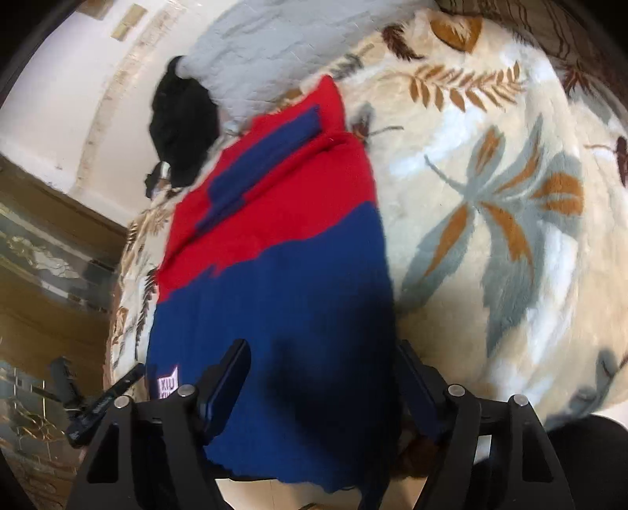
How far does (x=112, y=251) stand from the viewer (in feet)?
3.412

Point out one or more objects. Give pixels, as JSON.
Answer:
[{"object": "wooden cabinet", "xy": [51, 243]}]

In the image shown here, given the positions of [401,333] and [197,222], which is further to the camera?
[197,222]

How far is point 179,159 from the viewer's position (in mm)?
549

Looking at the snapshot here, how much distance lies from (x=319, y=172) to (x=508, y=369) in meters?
0.221

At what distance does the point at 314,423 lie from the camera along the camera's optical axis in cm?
13.0

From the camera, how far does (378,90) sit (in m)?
0.219

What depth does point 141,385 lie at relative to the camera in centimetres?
32.3

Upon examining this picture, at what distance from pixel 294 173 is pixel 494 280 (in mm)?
222

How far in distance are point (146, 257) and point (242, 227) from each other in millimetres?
494

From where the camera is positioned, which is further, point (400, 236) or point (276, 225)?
point (276, 225)

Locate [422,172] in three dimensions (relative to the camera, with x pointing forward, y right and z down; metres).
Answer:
(0.156, 0.077, -0.078)

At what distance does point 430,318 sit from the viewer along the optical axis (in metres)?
0.120

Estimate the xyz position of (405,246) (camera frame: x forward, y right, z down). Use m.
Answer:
(0.145, 0.055, -0.019)

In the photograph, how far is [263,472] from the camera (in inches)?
5.34

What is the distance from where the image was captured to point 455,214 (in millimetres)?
129

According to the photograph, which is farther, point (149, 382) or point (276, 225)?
point (149, 382)

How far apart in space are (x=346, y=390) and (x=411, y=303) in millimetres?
62
